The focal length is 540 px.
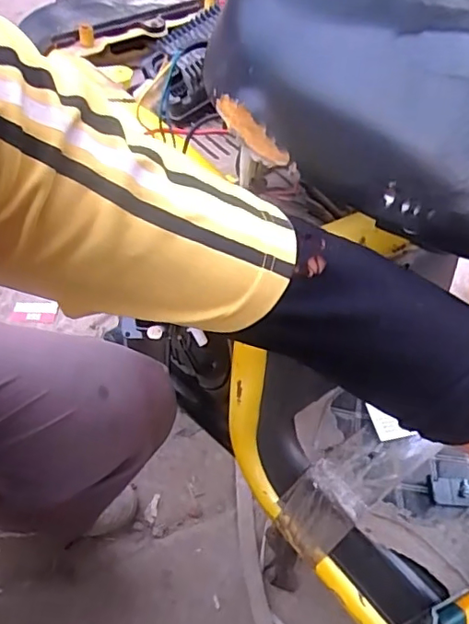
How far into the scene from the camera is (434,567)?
1.517ft

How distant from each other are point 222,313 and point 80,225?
90mm

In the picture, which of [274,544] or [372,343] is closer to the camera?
[372,343]

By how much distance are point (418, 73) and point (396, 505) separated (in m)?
0.357

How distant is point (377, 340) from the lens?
0.314 m

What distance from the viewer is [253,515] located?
0.846 metres

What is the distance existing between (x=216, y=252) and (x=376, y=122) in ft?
0.416

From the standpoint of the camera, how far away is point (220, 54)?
0.356 metres

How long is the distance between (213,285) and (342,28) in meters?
0.176

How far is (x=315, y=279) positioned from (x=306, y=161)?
0.245ft

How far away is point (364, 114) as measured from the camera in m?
0.322

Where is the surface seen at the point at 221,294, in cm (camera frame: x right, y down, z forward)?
(-0.7, -0.9, 28.2)

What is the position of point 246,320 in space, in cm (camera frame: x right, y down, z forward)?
(0.6, 0.5, 30.0)

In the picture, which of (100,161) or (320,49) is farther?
(320,49)

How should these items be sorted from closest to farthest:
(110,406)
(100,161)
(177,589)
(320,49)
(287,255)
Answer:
(100,161)
(287,255)
(320,49)
(110,406)
(177,589)

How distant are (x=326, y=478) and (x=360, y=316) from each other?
0.862ft

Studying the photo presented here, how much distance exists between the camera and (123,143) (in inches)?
9.46

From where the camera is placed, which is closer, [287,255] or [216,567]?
[287,255]

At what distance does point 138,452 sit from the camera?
0.481 meters

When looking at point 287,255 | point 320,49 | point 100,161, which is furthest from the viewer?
point 320,49

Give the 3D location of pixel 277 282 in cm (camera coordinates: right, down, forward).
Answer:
(2.2, -1.5, 29.4)

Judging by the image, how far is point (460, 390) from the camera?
12.49 inches

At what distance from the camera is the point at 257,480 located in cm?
57.4
